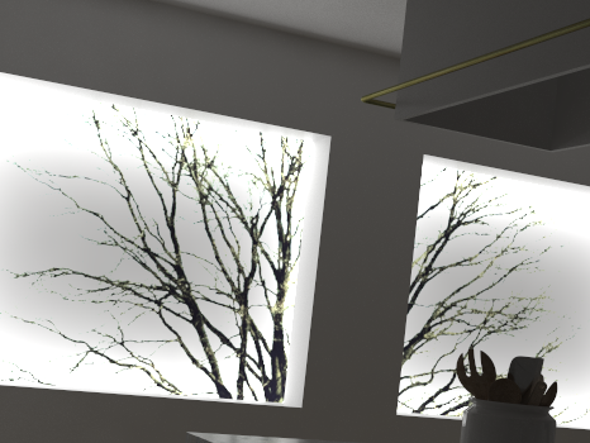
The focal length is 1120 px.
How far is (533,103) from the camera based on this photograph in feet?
8.14

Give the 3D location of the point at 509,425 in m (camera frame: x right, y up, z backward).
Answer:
(0.38, -0.36, -1.97)

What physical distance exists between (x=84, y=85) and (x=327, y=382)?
170 centimetres

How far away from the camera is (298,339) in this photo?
207 inches

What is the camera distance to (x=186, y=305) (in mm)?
5344

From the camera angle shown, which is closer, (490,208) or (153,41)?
(153,41)

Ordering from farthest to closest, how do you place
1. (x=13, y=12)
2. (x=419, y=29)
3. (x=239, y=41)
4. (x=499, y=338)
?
(x=499, y=338) → (x=239, y=41) → (x=13, y=12) → (x=419, y=29)

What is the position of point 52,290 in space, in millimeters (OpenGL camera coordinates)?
(-1084, -313, -5107)

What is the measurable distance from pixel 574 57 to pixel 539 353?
14.8ft

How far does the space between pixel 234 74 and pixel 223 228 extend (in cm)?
79

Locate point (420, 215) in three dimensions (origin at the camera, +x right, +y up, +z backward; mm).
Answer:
(660, 29, -5854)

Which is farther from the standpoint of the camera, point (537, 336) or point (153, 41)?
point (537, 336)

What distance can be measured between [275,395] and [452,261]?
1.21 meters

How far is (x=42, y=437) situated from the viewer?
183 inches

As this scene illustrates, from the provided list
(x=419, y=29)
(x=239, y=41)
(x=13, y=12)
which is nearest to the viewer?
(x=419, y=29)

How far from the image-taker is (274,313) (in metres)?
5.51

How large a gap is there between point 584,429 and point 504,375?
1.75 ft

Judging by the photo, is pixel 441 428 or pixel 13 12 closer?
pixel 13 12

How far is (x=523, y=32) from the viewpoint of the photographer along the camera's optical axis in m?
1.94

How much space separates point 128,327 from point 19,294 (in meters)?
0.51

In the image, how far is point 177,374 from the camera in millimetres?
5306

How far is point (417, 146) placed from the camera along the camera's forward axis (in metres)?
5.40

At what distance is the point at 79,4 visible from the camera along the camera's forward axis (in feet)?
15.8
